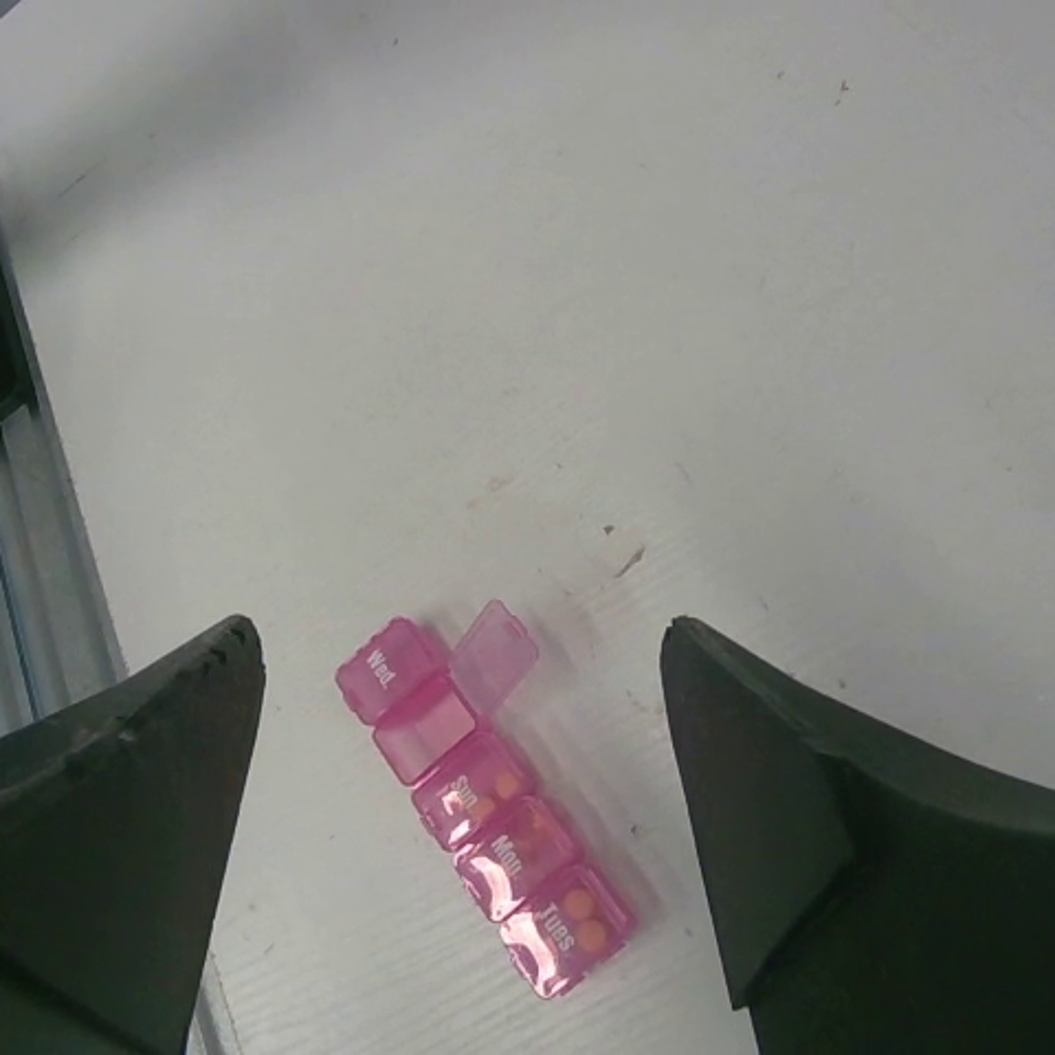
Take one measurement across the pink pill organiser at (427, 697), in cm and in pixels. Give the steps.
Physical size ~ 14.0 cm
Edge pixels: (405, 617), (618, 951)
Apparent size = sqrt((618 - 405)**2 + (951 - 617)**2) = 396 px
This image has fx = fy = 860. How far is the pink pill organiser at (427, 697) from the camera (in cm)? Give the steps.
Distance = focal length * physical size / apparent size = 860 * 14.0 / 396 = 30.4 cm
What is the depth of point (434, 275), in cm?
40.5
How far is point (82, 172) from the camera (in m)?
0.54
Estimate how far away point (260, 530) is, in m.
0.40
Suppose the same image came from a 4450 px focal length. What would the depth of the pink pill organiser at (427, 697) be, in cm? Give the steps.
Distance = focal length * physical size / apparent size = 4450 * 14.0 / 396 = 157.3 cm
